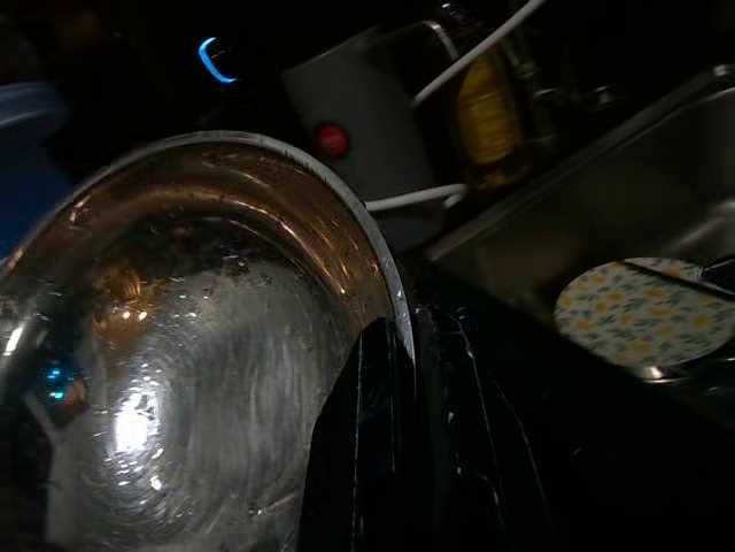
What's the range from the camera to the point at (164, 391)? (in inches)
About 6.4 inches from the camera.
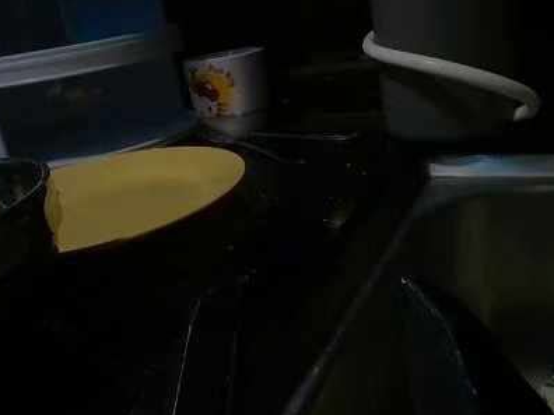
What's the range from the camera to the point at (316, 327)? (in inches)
About 10.6 inches from the camera.
